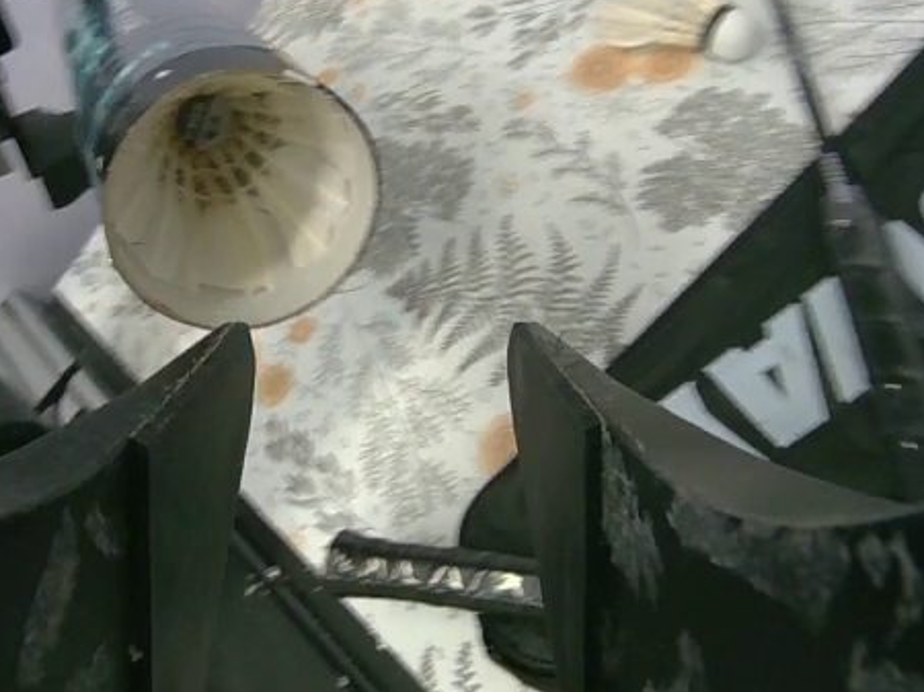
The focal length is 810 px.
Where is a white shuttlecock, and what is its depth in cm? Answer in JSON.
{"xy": [241, 191], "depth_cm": 22.0}
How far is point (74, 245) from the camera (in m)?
0.775
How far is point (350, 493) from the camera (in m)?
0.443
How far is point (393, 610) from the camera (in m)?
0.398
